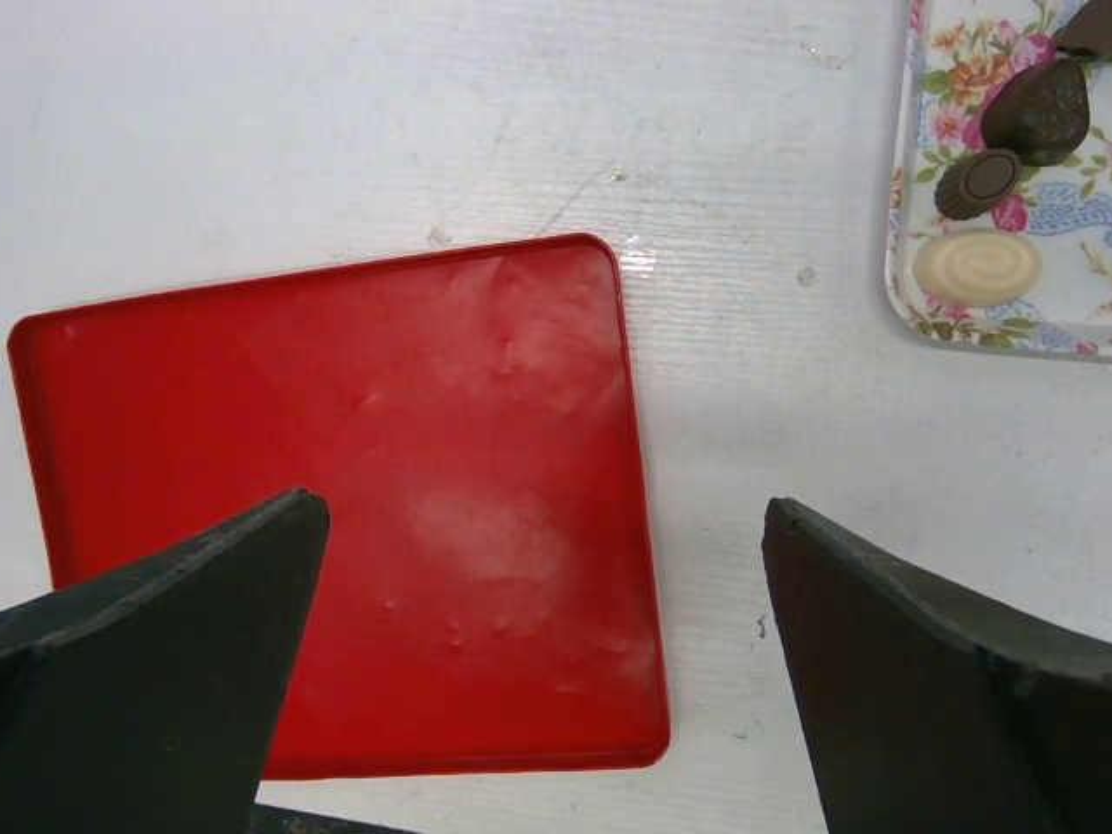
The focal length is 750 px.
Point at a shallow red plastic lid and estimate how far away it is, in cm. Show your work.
Pixel: (409, 386)
Opposite edges: (308, 274), (371, 774)
Size in pixels = √((371 - 308)² + (774 - 274)²) = 504 px
Actual size ≈ 20.5 cm
Distance = focal length × actual size / size in pixels = 750 × 20.5 / 504 = 30.5 cm
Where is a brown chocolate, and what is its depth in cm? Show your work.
Pixel: (1038, 113)
Opposite edges: (1028, 68), (1040, 165)
Size in pixels = √((1040 - 1028)² + (165 - 68)²) = 98 px
Actual size ≈ 3.1 cm
Distance = focal length × actual size / size in pixels = 750 × 3.1 / 98 = 23.7 cm
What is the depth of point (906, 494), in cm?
27.3
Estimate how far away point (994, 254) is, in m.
0.248
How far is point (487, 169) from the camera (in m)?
0.283
